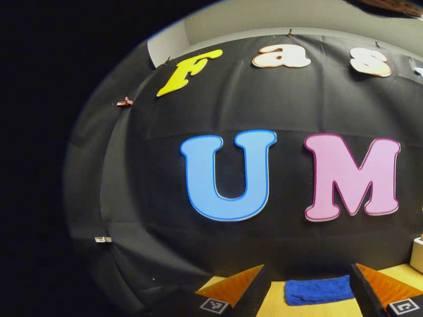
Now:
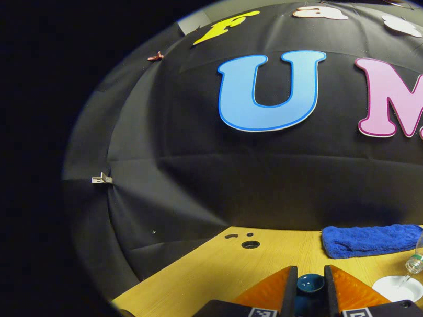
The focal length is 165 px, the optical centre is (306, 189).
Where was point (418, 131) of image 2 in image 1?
[363, 207]
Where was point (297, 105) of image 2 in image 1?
[252, 200]
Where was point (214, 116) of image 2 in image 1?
[186, 199]
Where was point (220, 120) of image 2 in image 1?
[192, 206]
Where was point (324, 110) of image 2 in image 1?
[276, 199]
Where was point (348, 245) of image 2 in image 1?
[302, 297]
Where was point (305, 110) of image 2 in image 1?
[258, 205]
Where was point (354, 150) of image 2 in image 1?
[304, 231]
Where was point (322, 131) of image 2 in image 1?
[275, 216]
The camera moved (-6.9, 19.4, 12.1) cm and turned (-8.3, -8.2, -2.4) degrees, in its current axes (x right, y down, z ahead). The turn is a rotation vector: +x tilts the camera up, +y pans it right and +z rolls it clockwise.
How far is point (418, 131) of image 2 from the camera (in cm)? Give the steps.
Same point in image 1: (363, 207)
Lens distortion: too large to triangulate
Estimated depth ≈ 39.1 cm
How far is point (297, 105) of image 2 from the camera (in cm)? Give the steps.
Same point in image 1: (252, 200)
Lens distortion: too large to triangulate
Estimated depth ≈ 37.7 cm
